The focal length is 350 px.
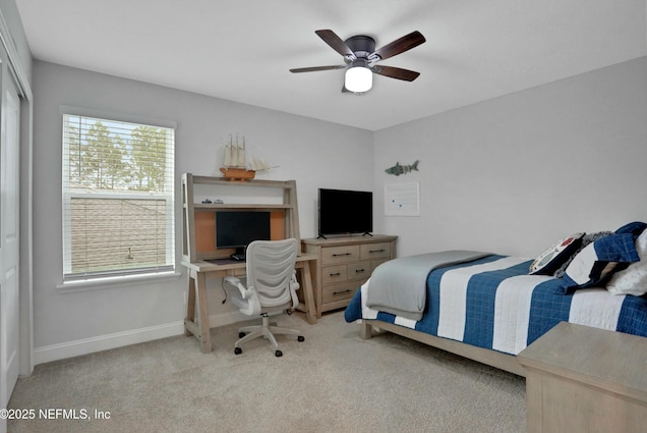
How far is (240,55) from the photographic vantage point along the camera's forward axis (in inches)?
109

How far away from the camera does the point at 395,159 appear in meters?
4.85

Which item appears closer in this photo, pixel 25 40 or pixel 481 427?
pixel 481 427

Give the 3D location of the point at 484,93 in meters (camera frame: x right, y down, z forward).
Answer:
(1.66, -1.26, 3.64)

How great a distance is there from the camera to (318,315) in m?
3.89

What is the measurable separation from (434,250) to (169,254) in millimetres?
3023

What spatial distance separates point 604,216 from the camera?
305cm

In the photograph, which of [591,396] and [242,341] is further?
[242,341]

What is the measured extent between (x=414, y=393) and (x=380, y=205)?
307cm

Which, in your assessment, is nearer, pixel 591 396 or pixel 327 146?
pixel 591 396

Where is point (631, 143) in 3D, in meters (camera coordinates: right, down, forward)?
(2.53, -0.60, 2.92)

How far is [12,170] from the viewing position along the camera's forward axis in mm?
2295

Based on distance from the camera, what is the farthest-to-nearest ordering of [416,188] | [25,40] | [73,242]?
[416,188] > [73,242] > [25,40]

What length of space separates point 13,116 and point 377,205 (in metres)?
3.96

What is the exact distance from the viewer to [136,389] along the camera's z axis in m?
2.36

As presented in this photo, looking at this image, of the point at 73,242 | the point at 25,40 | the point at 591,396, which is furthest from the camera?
the point at 73,242

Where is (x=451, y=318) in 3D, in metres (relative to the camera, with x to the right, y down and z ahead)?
(0.93, 0.74, 2.58)

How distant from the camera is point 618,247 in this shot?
6.54ft

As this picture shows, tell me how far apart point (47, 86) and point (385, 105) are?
10.3 ft

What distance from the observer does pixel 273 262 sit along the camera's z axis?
2.94 m

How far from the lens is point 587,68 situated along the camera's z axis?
3050 millimetres

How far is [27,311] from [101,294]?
53 cm

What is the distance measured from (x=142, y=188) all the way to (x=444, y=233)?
10.9 ft
